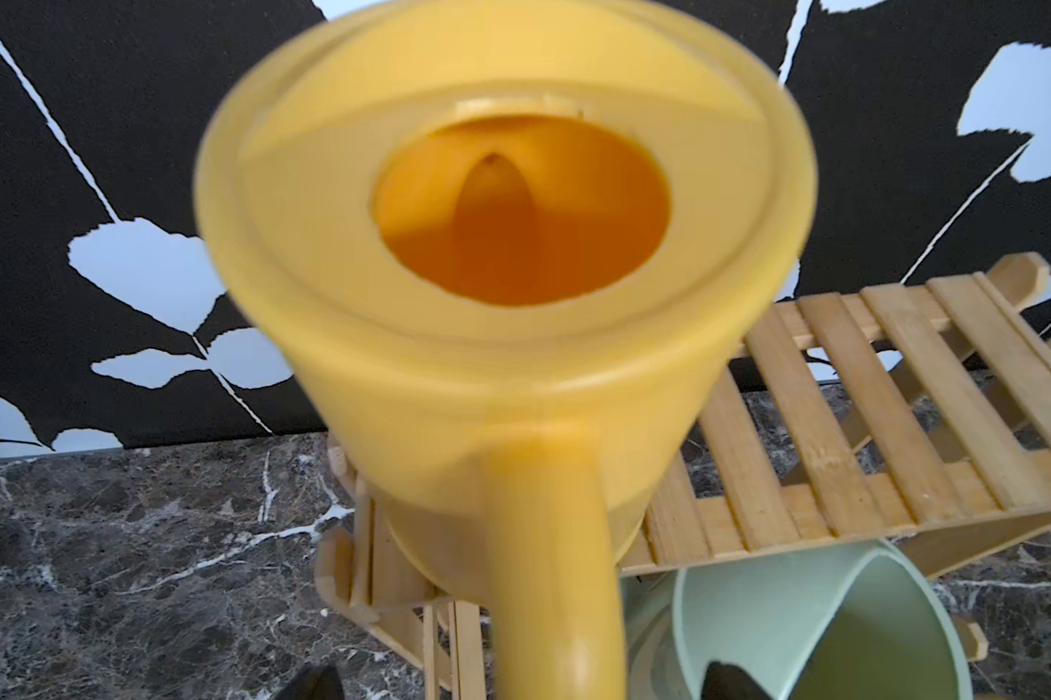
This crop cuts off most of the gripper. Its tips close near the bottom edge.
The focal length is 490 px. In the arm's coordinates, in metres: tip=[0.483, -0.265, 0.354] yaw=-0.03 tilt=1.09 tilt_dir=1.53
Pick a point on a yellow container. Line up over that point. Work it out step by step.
Yellow container: pixel (461, 117)
Spot straight below the gripper: (520, 685)
Offset right in the image ~ -0.009 m
Offset up in the image ~ 0.069 m
Image right, in the arm's axes = (cos(yaw), sin(yaw)) = (cos(-0.03), sin(-0.03)) = (1.000, -0.030)
Image up, in the arm's axes = (-sin(yaw), cos(yaw)) = (0.030, 1.000)
Move = offset right * image right + offset up * image up = -0.009 * (1.000, -0.030) + 0.069 * (0.030, 1.000) = (-0.007, 0.069) m
Goal = tip + move = (0.483, -0.265) + (-0.007, 0.069) = (0.476, -0.196) m
Length of the move = sqrt((-0.007)**2 + 0.069**2) = 0.069 m
Lined up to begin with (within 0.02 m)? 0.069 >= 0.02, so no
